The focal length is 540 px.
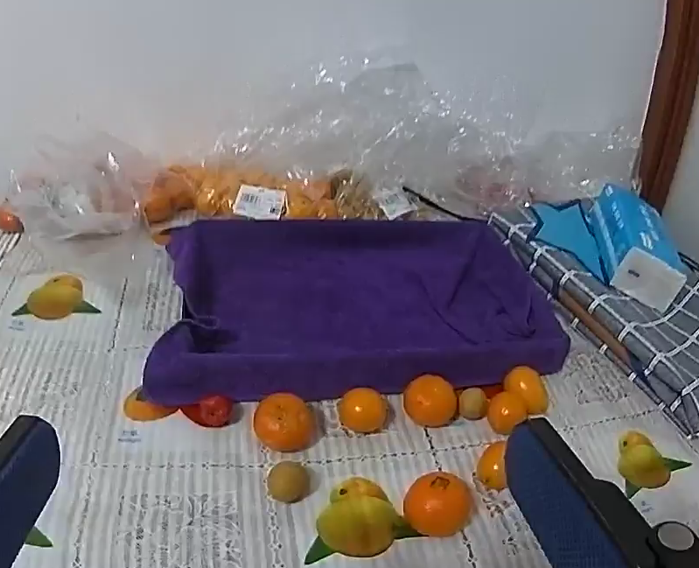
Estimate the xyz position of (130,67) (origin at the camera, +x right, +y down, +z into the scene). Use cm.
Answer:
(-26.4, -26.8, 58.5)

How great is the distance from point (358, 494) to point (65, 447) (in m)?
0.209

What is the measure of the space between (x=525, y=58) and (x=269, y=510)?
0.660m

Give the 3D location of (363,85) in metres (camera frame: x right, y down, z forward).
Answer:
(0.022, -0.252, 0.655)

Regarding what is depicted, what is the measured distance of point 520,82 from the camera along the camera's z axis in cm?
70.5

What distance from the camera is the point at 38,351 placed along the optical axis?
1.325ft

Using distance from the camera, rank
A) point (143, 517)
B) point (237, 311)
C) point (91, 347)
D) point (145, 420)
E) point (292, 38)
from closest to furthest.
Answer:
point (143, 517), point (145, 420), point (91, 347), point (237, 311), point (292, 38)

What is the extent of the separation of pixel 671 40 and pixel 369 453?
2.532 ft

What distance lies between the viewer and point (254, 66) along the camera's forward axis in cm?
62.1

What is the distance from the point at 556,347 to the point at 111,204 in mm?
446

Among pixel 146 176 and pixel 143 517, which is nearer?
pixel 143 517

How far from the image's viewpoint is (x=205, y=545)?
0.293 meters

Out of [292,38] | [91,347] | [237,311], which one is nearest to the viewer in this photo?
[91,347]

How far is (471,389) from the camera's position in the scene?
0.413 m

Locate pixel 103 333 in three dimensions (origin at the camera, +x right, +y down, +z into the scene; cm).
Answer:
(-21.3, 4.5, 43.4)

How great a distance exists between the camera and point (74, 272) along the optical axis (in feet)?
1.620

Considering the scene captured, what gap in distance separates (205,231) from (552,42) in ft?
1.803

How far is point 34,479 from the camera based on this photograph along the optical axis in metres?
0.086

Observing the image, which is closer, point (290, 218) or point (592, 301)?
point (592, 301)

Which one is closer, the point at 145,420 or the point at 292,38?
the point at 145,420

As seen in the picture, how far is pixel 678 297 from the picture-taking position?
1.840ft

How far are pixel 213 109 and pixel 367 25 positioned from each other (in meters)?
0.225

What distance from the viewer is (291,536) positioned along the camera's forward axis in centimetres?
31.0
